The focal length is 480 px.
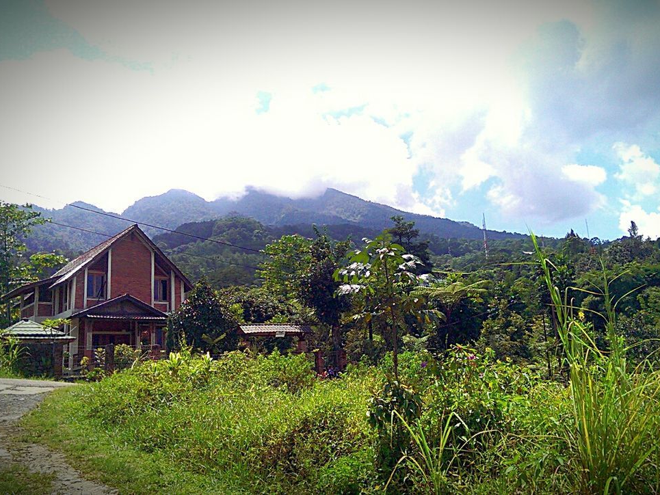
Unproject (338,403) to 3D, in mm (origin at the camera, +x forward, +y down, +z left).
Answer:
(5474, 1779, -111)

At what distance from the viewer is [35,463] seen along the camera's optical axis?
18.5 feet

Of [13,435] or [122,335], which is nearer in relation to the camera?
[13,435]

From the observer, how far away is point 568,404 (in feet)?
9.50

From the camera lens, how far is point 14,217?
26.4 meters

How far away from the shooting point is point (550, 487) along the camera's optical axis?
8.91 feet

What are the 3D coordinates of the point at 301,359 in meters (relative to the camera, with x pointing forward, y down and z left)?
(8.36, 1.95, 0.48)

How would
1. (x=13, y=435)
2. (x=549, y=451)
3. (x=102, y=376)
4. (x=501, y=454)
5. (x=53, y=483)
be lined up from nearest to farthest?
(x=549, y=451), (x=501, y=454), (x=53, y=483), (x=13, y=435), (x=102, y=376)

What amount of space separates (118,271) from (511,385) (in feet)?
83.8

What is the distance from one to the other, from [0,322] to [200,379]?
23.1 meters

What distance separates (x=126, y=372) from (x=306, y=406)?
6.14m

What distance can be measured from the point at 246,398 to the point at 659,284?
82.4 feet

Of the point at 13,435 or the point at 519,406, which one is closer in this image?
the point at 519,406

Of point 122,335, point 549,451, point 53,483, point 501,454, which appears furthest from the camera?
point 122,335

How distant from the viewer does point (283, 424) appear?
5.33 metres

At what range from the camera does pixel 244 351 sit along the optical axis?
12000 millimetres

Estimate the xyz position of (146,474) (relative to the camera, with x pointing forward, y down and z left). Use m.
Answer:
(5.15, 2.36, 1.90)

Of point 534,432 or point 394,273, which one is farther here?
point 394,273

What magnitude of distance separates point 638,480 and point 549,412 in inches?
34.6

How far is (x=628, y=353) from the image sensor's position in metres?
4.77

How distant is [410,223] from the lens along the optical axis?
830 inches

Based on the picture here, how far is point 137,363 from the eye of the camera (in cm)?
1190

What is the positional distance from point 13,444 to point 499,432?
20.1 ft
